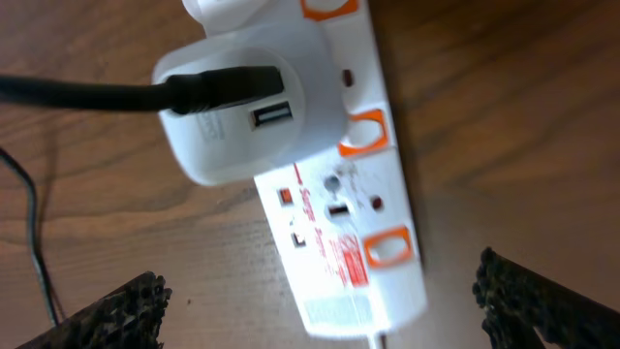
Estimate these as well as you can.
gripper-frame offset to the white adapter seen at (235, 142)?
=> 24 millimetres to the left; 36 millimetres up; 29 millimetres forward
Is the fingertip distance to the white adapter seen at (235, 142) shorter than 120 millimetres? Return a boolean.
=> True
